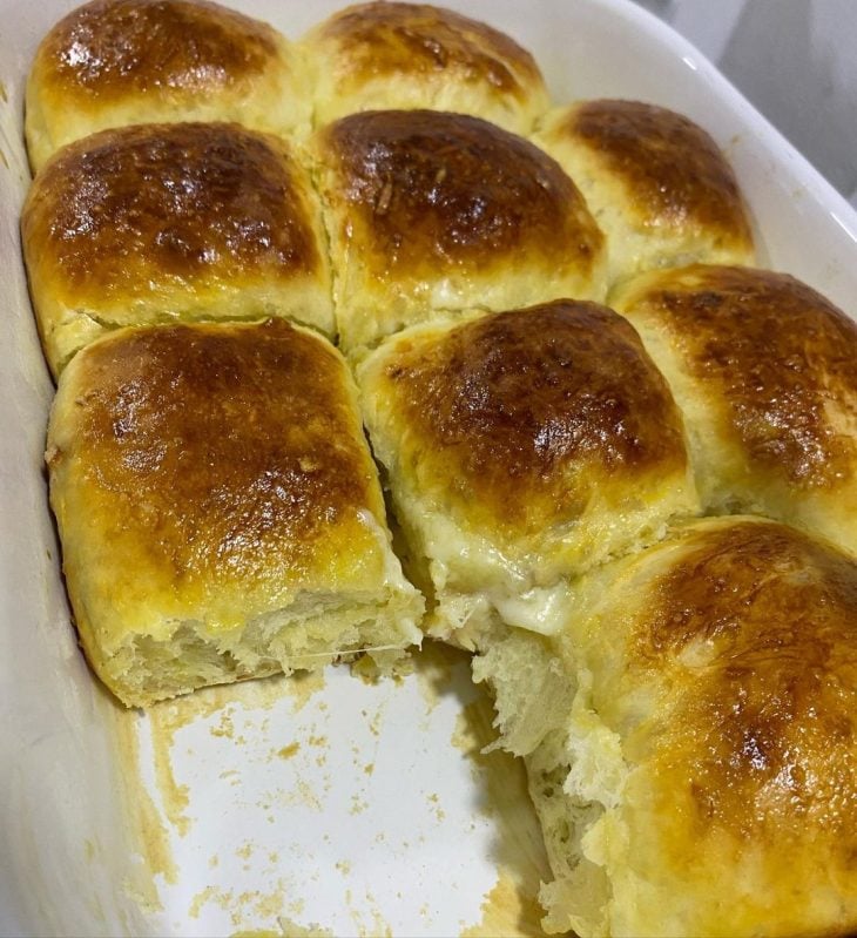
- camera range to the baked bun at <220, 510>: 27.8 centimeters
- the baked bun at <220, 510> width (real): 6.8 centimeters
